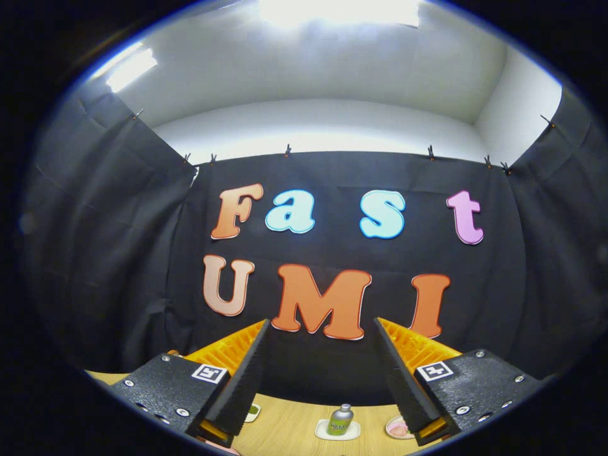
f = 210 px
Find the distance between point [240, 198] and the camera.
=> ~40.2 inches.
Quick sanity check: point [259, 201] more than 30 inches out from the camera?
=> Yes.
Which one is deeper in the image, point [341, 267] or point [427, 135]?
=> Point [427, 135].
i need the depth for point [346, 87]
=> ~52.8 inches.
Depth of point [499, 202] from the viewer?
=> ~25.2 inches.
